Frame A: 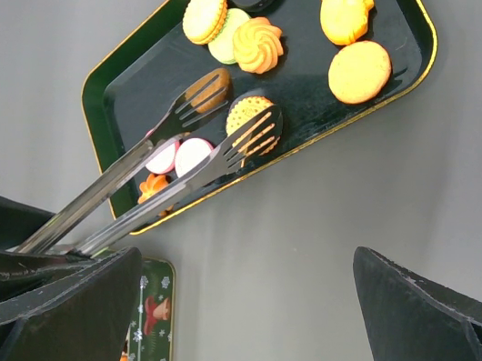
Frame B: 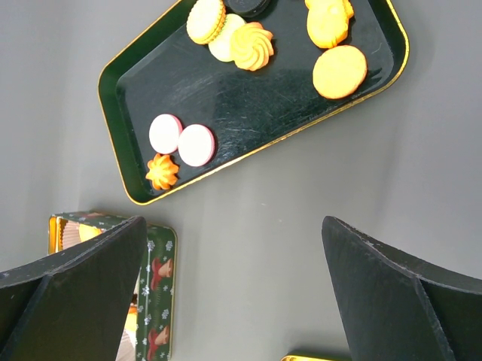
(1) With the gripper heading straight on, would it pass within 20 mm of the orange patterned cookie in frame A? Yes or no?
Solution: yes
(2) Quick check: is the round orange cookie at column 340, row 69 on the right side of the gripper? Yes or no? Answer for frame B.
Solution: yes
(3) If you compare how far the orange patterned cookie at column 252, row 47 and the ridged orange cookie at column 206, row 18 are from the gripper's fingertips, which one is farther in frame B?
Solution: the ridged orange cookie
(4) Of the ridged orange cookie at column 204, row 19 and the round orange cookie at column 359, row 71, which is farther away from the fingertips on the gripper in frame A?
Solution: the ridged orange cookie
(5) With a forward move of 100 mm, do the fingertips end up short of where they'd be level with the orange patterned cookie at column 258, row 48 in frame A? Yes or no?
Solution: yes
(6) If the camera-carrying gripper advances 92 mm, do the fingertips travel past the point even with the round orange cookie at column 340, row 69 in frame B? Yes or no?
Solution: no
